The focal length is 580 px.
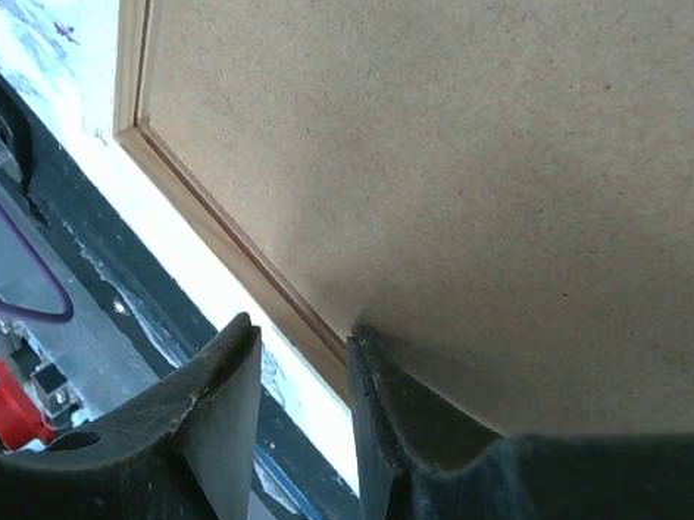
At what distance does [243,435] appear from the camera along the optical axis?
0.443 ft

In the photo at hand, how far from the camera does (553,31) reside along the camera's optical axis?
0.076 m

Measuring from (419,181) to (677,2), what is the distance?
5.0 centimetres

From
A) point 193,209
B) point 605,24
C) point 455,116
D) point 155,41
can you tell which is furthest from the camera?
point 193,209

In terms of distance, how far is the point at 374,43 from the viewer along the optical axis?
3.83 inches

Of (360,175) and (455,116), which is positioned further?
(360,175)

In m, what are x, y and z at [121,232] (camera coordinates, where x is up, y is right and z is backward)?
(0.013, -0.105, -0.265)

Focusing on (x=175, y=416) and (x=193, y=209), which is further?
(x=193, y=209)

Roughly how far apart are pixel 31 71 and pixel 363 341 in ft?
0.647

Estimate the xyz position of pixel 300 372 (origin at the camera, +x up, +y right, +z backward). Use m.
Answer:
(-0.042, -0.017, -0.213)

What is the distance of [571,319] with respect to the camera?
10.1 cm

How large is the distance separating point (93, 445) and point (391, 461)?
3.7 centimetres

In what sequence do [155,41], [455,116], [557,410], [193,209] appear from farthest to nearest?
1. [193,209]
2. [155,41]
3. [557,410]
4. [455,116]

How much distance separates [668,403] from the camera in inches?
3.79

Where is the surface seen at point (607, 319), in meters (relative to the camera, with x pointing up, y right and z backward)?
(-0.010, 0.043, -0.095)

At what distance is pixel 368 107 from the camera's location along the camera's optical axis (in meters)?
0.106

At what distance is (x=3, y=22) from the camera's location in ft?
0.740

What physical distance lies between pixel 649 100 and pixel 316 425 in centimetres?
18.6

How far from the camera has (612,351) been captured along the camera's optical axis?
9.8cm

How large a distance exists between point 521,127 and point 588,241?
0.068 ft

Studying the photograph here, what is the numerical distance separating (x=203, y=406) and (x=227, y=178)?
0.261ft

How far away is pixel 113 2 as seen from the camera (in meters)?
0.128

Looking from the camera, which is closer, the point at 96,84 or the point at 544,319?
the point at 544,319
